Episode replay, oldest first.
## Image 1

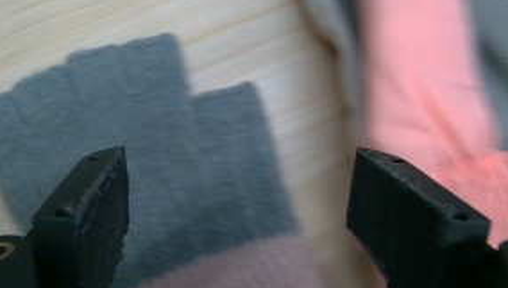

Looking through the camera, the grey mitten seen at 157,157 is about 16 centimeters away.
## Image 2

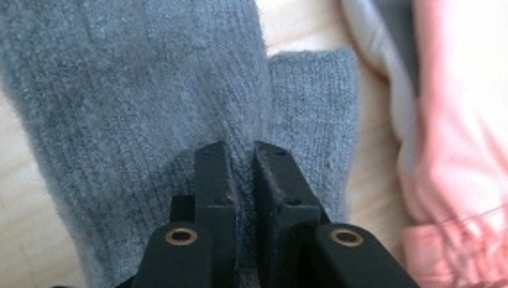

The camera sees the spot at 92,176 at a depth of 9 centimeters.
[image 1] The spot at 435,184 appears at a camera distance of 8 centimeters.
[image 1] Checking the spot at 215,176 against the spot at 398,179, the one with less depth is the spot at 398,179.
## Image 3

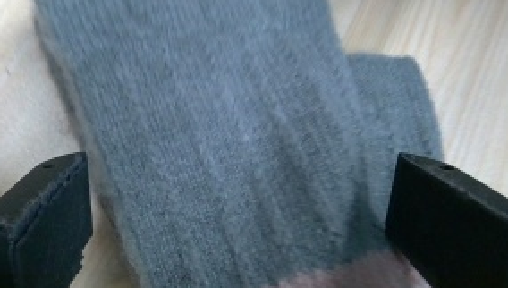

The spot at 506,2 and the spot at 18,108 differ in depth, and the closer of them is the spot at 18,108.
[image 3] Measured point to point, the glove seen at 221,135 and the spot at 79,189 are 4 centimeters apart.
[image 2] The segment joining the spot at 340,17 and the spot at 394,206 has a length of 9 centimeters.
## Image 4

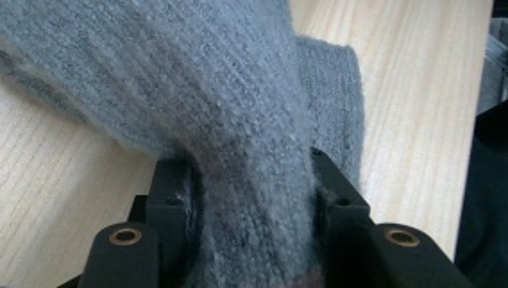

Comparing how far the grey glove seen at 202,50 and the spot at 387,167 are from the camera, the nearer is the grey glove seen at 202,50.
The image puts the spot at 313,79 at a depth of 13 centimeters.
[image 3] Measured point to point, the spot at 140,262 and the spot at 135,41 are 6 centimeters apart.
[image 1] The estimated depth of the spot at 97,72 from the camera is 17 centimeters.
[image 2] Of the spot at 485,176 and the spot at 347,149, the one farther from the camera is the spot at 347,149.
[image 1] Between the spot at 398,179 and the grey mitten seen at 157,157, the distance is 10 centimeters.
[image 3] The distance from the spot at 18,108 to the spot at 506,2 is 20 centimeters.
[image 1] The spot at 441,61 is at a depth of 13 centimeters.
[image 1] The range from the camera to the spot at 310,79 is 18 centimeters.
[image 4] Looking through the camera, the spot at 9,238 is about 9 centimeters away.
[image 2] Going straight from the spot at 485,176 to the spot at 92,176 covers 11 centimeters.
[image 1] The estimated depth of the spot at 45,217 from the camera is 6 centimeters.
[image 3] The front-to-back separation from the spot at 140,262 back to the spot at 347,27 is 7 centimeters.
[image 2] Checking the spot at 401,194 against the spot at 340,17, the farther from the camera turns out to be the spot at 340,17.
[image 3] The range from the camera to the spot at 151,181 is 9 centimeters.
